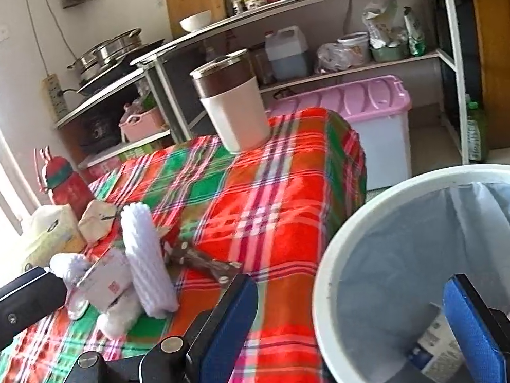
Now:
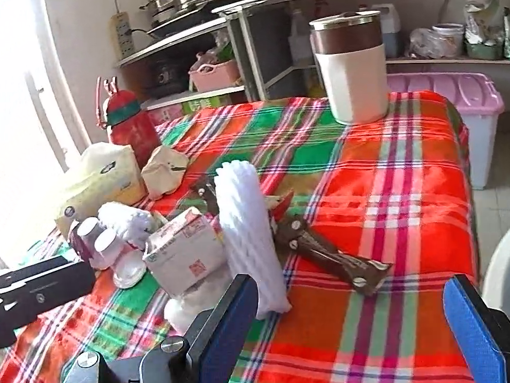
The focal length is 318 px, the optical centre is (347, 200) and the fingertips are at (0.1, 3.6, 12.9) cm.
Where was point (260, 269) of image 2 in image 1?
[151, 281]
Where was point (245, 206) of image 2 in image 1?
[140, 237]
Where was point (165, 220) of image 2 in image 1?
[97, 259]
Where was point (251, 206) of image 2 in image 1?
[144, 237]
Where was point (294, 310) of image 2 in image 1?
[182, 308]
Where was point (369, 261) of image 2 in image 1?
[230, 263]
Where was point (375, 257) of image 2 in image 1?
[239, 260]
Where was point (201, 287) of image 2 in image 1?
[119, 301]
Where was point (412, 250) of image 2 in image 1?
[266, 250]
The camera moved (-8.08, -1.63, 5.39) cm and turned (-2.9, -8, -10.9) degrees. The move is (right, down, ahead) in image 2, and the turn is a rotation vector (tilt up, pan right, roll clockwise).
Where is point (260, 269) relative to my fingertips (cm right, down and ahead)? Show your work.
In image 1: (151, 281)
Lens distortion: too large to triangulate
Depth ≈ 17.8 cm
Right of the camera ≈ -5.1 cm
Down from the camera ≈ 4.0 cm
Offset = (right, down, depth) − fingertips = (-5.1, 4.0, 17.8) − (0.1, 3.6, 12.9) = (-5.2, 0.4, 4.9) cm
Is that point where the fingertips would close? no
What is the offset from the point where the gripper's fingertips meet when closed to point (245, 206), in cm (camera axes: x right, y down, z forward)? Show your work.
In image 1: (140, 237)
Lens distortion: too large to triangulate
Depth ≈ 19.9 cm
Right of the camera ≈ -6.7 cm
Down from the camera ≈ 0.4 cm
Offset = (right, down, depth) − fingertips = (-6.7, 0.4, 19.9) − (0.1, 3.6, 12.9) = (-6.8, -3.2, 7.0) cm
Is that point where the fingertips would close? no
